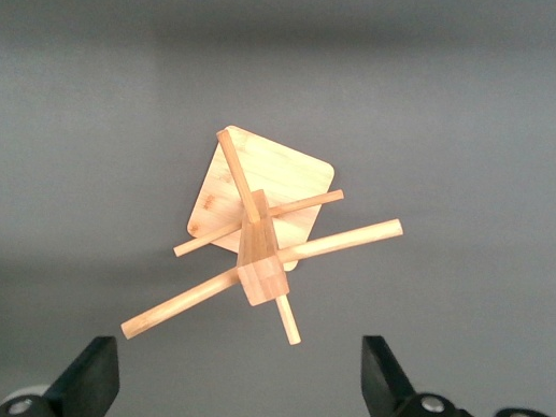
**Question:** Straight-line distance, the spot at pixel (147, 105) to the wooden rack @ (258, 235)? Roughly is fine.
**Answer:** 0.35 meters.

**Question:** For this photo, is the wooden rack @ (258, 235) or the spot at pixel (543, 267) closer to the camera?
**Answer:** The wooden rack @ (258, 235).

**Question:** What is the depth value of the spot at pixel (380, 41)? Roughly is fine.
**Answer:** 0.56 meters.

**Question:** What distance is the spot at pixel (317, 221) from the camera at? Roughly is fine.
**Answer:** 0.59 meters.

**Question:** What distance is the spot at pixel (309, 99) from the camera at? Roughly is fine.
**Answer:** 0.56 meters.

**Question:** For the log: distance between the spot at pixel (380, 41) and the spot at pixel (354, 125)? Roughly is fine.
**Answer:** 0.12 meters.

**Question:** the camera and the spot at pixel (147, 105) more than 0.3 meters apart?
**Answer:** Yes.

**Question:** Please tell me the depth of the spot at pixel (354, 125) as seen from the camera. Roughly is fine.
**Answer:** 0.57 meters.

